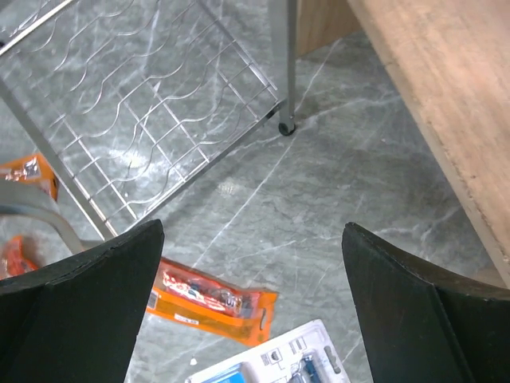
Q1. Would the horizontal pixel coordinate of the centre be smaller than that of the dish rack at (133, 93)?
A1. No

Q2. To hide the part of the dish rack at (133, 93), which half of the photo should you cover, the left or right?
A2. Left

